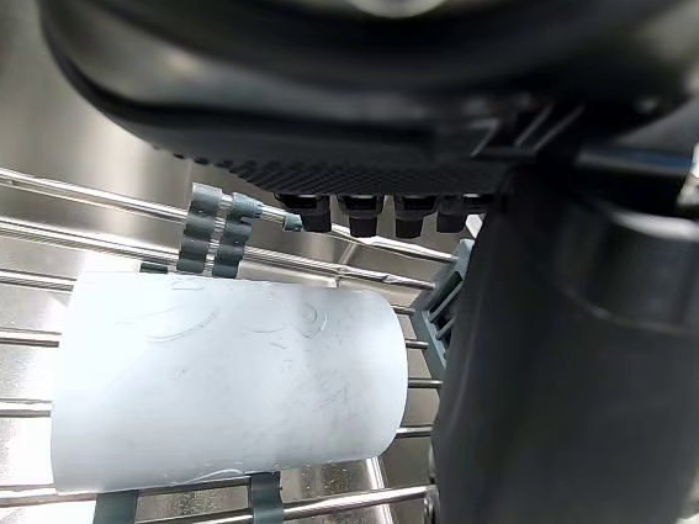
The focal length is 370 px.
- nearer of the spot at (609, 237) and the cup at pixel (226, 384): The spot at (609, 237).
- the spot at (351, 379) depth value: 12.6 centimeters.
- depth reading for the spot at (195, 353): 11.2 centimeters.
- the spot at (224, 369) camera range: 11.3 centimeters.
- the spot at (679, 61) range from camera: 4.0 centimeters.
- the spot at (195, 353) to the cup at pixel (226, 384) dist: 1.3 centimeters.
